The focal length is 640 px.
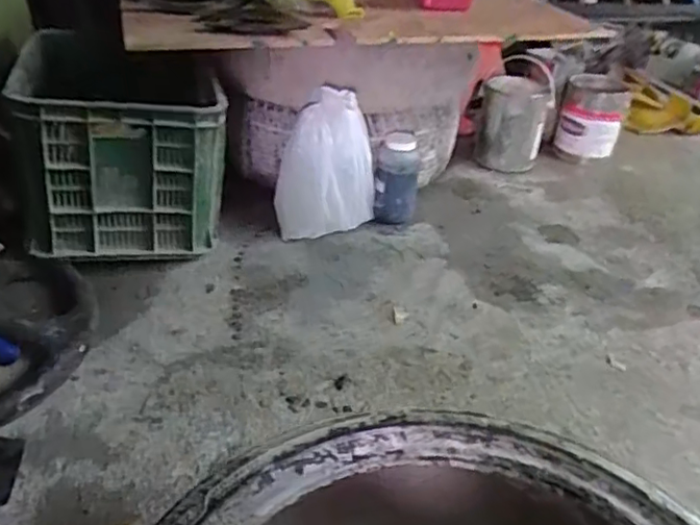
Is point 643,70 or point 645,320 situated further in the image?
point 643,70

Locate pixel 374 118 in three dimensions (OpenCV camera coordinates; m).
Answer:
(0.057, -0.334, 1.484)

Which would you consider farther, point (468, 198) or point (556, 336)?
point (468, 198)

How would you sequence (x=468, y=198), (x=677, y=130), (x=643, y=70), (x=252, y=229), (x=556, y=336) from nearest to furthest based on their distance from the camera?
(x=556, y=336) < (x=252, y=229) < (x=468, y=198) < (x=677, y=130) < (x=643, y=70)

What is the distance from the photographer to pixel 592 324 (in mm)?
1201

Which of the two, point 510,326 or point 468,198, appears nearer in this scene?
point 510,326

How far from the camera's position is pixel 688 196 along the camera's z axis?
5.441ft

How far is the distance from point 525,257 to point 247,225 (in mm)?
629

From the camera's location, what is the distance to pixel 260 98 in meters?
1.60

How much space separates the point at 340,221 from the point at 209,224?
288 millimetres

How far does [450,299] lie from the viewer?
1225mm

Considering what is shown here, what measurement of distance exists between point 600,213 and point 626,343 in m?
0.54

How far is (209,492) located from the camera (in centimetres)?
56.9

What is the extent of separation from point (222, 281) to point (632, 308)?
31.92 inches

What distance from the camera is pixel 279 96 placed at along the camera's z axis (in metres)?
1.56

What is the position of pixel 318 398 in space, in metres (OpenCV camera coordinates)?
(-0.050, 0.212, 1.001)

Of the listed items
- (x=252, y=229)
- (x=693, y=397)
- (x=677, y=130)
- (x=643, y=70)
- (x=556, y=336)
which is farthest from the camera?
(x=643, y=70)

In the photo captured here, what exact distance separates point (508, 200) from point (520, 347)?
0.63 metres

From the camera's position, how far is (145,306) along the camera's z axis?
121.3 centimetres

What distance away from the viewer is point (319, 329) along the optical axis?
114.2 cm

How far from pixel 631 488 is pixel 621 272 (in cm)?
84.7

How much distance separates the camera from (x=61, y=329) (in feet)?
3.52

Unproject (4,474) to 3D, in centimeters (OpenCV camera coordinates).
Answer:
(-46.3, 28.4, 85.7)
